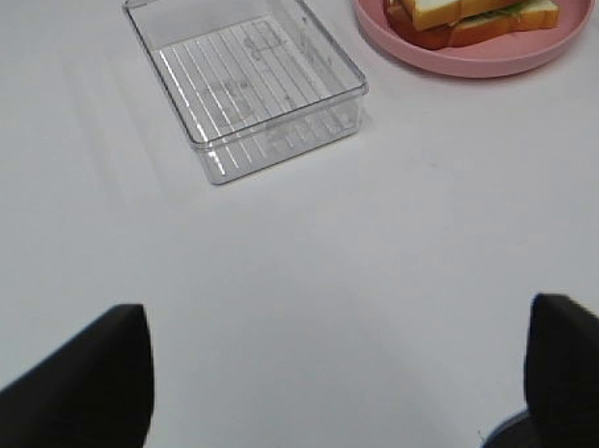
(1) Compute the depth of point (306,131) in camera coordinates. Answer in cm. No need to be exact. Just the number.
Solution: 47
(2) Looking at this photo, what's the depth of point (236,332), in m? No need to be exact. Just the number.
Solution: 0.40
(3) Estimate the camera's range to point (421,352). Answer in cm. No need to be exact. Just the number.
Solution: 39
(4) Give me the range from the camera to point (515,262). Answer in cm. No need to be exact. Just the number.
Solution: 42
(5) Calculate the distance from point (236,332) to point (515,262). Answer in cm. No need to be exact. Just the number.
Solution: 18
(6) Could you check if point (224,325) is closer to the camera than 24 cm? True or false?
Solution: False.
